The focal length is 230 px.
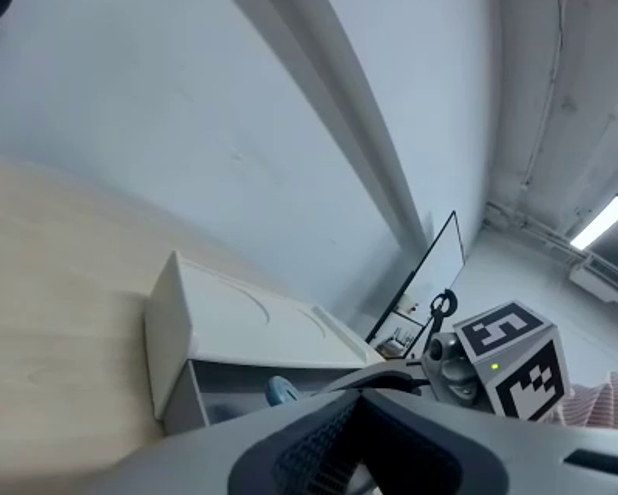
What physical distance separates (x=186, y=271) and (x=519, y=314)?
30.3 centimetres

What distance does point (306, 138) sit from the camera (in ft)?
2.882

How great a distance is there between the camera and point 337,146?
3.238 ft

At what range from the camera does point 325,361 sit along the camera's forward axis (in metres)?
0.239

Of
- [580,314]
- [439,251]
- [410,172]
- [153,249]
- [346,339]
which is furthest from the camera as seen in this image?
[580,314]

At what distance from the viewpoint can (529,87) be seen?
129.3cm

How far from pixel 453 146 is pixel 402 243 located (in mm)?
881

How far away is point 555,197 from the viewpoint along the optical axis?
1992mm

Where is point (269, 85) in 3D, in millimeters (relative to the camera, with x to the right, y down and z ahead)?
(-145, -516, 697)

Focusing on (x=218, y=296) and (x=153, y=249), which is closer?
(x=218, y=296)

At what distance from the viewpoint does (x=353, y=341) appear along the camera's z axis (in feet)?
1.059

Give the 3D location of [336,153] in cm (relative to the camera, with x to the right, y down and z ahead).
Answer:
(10.7, -41.3, 100.0)

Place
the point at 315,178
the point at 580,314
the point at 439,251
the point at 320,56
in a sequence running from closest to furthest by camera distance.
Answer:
the point at 320,56, the point at 315,178, the point at 439,251, the point at 580,314

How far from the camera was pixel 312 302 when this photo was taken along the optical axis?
1399 millimetres

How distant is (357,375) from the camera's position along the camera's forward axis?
0.193m

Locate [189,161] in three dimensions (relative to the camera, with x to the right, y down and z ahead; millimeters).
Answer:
(-357, -252, 670)

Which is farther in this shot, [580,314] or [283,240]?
[580,314]

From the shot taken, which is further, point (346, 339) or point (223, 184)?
point (223, 184)

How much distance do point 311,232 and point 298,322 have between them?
2.766 ft

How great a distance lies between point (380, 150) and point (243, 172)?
2.201 ft

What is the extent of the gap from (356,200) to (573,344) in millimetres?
4365

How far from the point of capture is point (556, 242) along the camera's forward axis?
2321 millimetres

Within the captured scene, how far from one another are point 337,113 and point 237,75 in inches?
16.92
